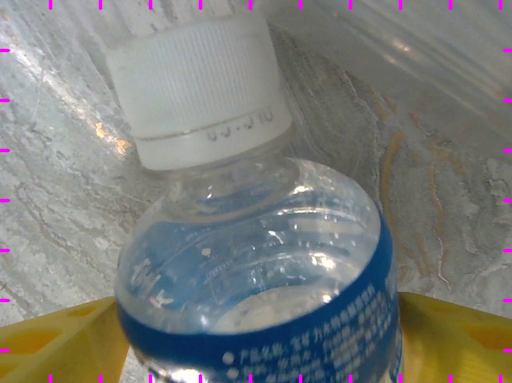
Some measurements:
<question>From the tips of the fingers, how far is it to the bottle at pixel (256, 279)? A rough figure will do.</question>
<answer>3 centimeters.</answer>
